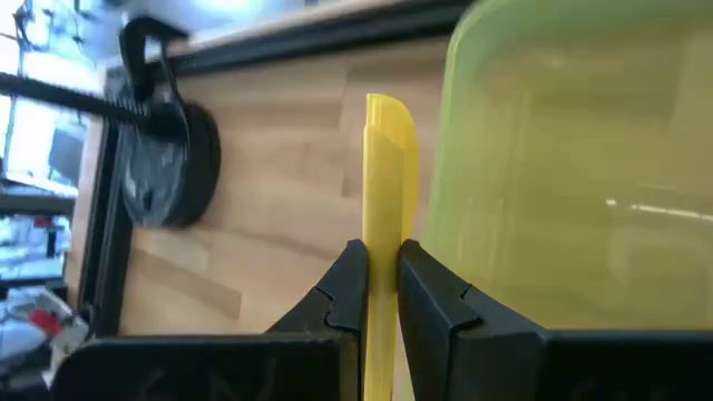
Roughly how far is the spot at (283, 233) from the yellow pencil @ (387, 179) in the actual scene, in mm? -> 186 millimeters
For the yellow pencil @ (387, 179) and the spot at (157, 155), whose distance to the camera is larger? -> The spot at (157, 155)
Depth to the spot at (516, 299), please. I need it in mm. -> 170 millimeters
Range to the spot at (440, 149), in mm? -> 200 millimeters
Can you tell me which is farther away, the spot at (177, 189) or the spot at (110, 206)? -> The spot at (110, 206)
